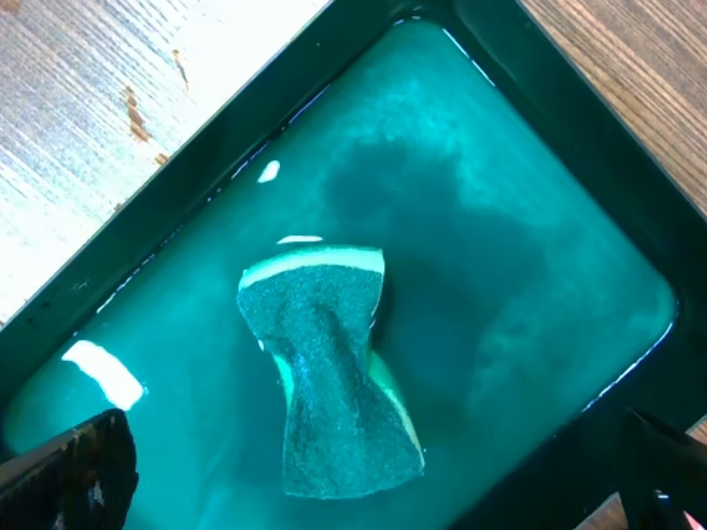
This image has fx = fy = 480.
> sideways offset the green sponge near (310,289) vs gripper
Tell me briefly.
2.2 cm to the left.
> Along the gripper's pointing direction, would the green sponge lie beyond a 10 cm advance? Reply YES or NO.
NO
